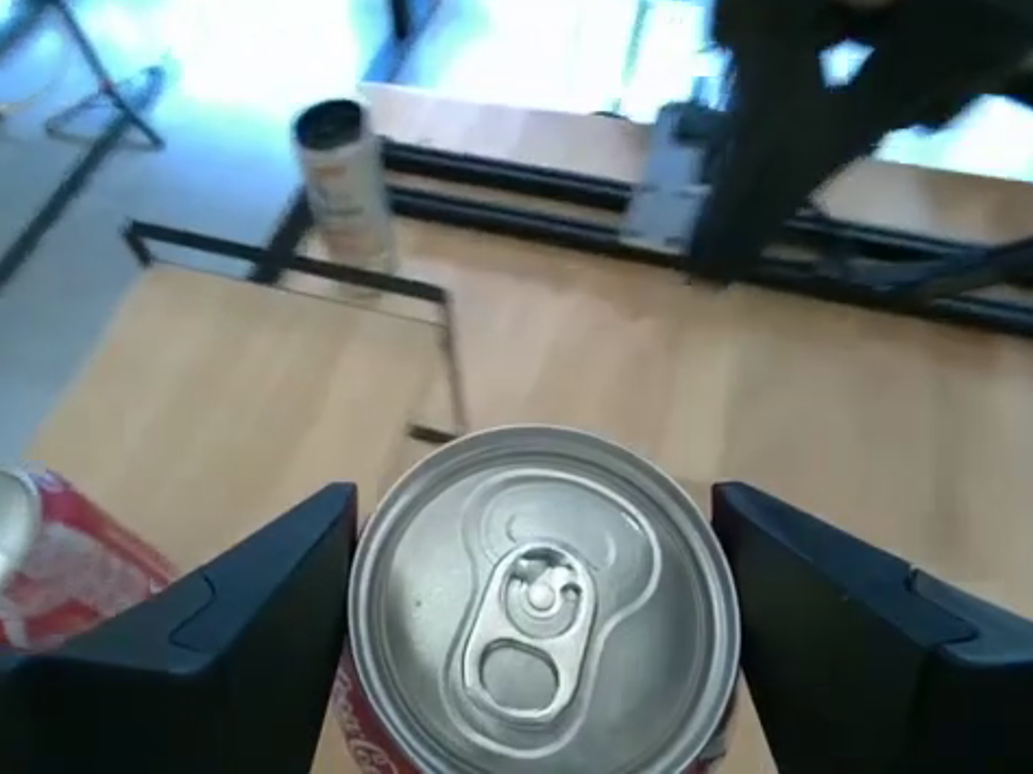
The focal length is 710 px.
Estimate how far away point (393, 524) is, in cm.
10.2
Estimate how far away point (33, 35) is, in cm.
226.6
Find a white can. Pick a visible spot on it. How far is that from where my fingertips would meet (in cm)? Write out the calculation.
Where the fingertips would meet: pixel (518, 512), depth ≈ 11.0 cm
White can: pixel (338, 142), depth ≈ 48.0 cm
Forward = object depth - fingertip depth = 48.0 - 11.0 = 37.0 cm
Right of the fingertips ≈ -8.8 cm
Down from the fingertips ≈ -18.7 cm
Distance = √(forward² + right² + down²) = √(37.0² + (-8.8)² + (-18.7)²) = 42.4 cm
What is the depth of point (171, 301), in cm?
42.2
